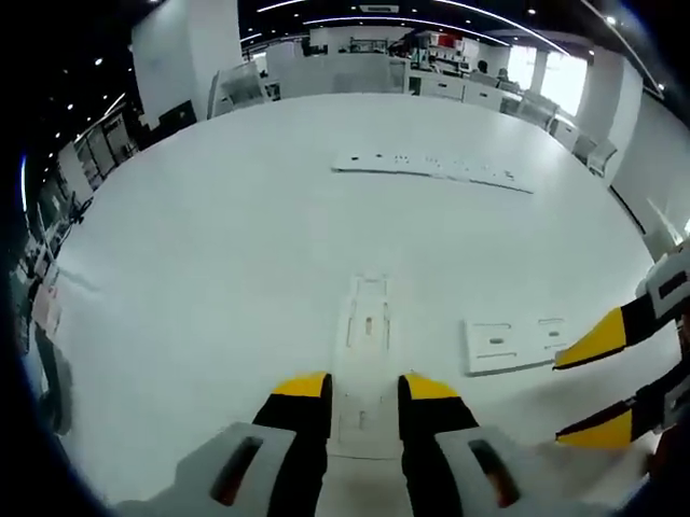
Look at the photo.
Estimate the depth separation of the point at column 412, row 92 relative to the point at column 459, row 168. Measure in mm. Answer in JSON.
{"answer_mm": 1332}
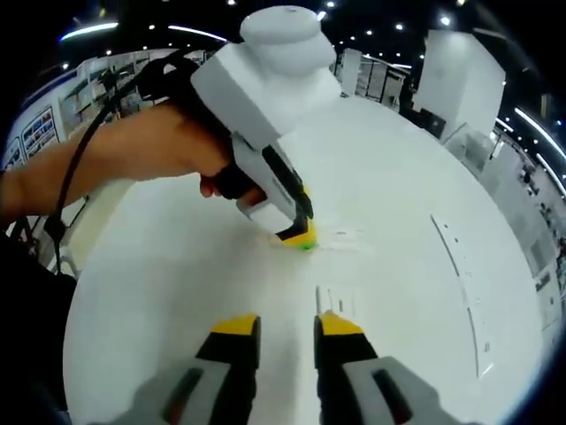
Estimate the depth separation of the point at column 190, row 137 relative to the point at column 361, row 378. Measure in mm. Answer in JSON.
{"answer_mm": 43}
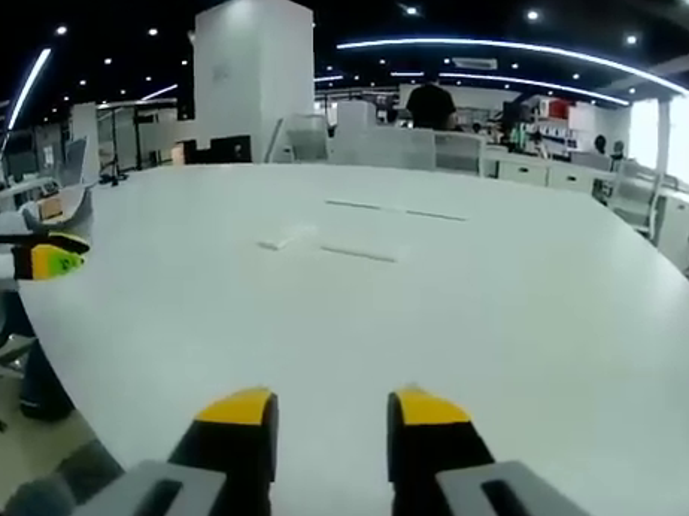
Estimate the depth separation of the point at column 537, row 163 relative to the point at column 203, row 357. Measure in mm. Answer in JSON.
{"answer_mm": 1878}
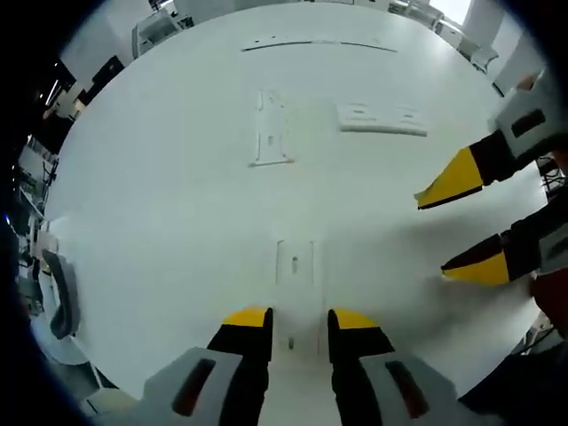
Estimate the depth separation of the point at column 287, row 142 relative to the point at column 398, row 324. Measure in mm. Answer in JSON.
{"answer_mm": 42}
